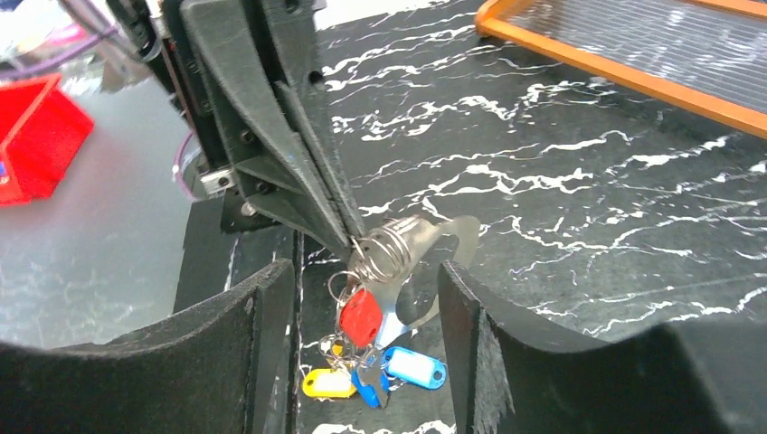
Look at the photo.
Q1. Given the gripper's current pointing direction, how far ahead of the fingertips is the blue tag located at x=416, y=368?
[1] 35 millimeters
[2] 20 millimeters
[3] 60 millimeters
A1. 2

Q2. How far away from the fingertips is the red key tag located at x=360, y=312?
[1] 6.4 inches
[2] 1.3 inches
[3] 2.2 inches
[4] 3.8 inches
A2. 2

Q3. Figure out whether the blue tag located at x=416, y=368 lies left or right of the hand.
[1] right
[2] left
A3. 1

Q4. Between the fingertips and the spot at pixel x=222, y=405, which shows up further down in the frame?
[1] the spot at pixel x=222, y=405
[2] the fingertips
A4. 1

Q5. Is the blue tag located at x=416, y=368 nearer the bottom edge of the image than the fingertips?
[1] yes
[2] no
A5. 1

